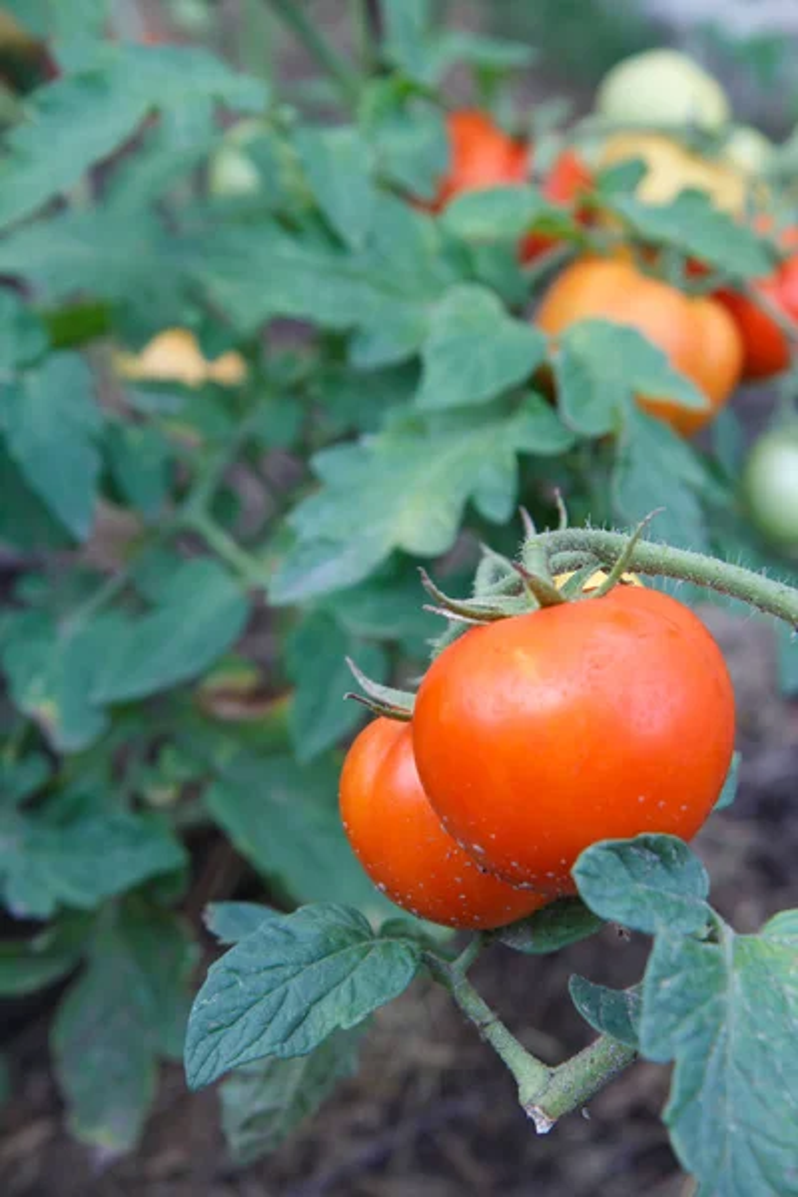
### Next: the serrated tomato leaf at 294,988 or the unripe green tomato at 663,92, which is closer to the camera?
serrated tomato leaf

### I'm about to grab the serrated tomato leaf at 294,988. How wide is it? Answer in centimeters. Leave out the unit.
2.7

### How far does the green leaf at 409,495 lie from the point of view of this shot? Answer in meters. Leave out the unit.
0.537

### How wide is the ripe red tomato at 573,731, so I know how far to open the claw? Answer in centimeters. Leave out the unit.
6.3

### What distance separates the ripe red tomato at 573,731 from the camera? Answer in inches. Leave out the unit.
13.3

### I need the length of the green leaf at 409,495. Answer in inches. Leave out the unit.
3.9

